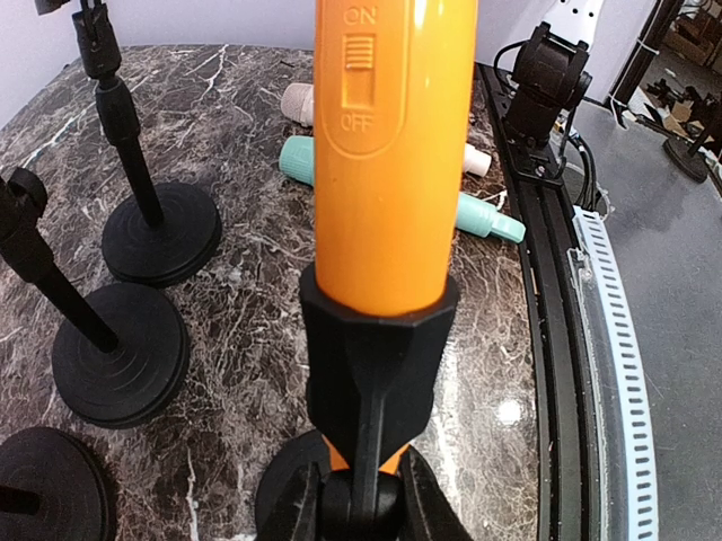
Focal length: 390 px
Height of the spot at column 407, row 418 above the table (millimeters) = 165
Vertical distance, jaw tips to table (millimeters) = 150
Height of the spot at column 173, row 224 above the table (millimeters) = 18
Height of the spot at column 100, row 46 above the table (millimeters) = 180
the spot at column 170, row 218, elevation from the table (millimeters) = 19
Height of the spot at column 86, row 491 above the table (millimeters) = 16
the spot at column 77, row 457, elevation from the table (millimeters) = 17
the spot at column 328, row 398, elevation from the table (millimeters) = 167
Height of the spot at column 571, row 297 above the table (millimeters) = 0
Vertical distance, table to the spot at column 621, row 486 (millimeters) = 0
